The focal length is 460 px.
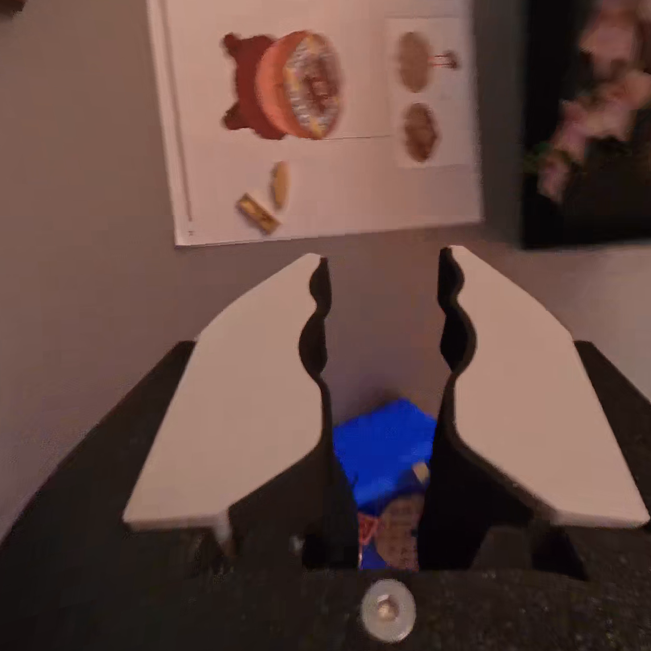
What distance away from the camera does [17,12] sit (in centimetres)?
25.0

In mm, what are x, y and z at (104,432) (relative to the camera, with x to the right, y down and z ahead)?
(-34, 16, 81)

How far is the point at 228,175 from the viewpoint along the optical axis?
262 millimetres

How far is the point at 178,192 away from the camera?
0.263 m

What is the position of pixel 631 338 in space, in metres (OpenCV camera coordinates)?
(0.201, 0.008, 0.274)

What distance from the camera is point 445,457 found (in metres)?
0.075

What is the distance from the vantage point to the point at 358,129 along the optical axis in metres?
0.257

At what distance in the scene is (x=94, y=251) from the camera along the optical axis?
0.268 m

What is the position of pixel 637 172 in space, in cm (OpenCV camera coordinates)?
(12.0, -5.9, 15.5)

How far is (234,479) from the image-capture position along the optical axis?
0.071 m

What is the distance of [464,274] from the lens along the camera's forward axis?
0.358 ft

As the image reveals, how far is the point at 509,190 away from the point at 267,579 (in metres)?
0.263

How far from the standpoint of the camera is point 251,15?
248 mm
